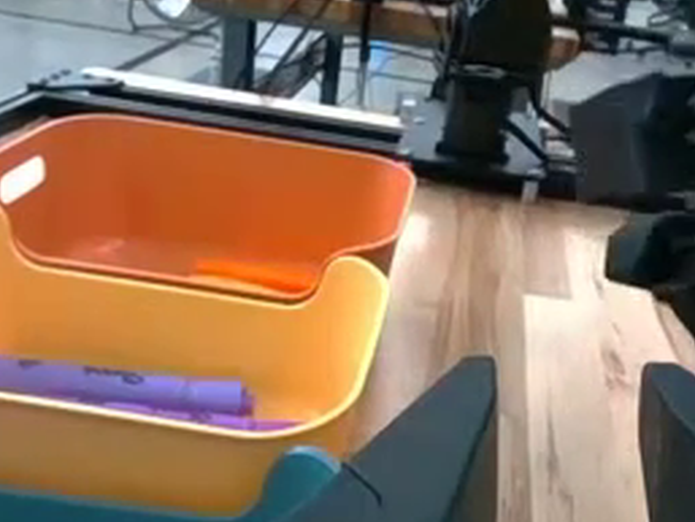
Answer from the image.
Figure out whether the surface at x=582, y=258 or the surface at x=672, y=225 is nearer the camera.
the surface at x=672, y=225
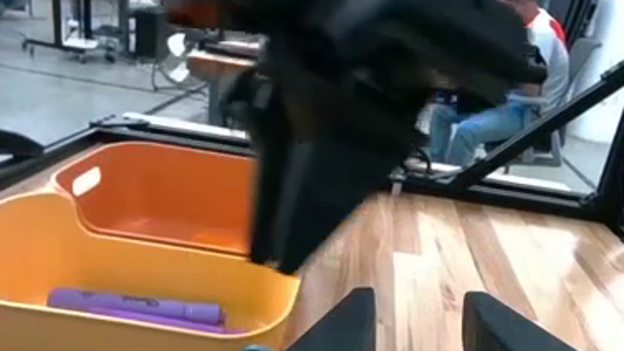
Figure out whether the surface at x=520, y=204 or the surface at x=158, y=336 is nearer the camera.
the surface at x=158, y=336
